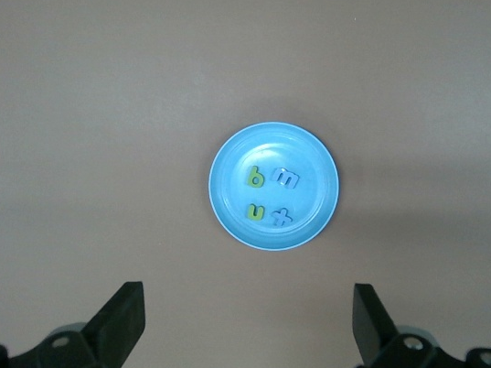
Would you say the blue plus-shaped letter seen at (282, 220) is left or right of the gripper?
right
How far away from the fingertips is the blue plate seen at (272, 177)? [cm] Number only.
40.1
Ignoring left-right and up-down, how far ahead of the fingers along the gripper's axis is the blue plus-shaped letter seen at (282, 220)? [cm] Number only.
39.9
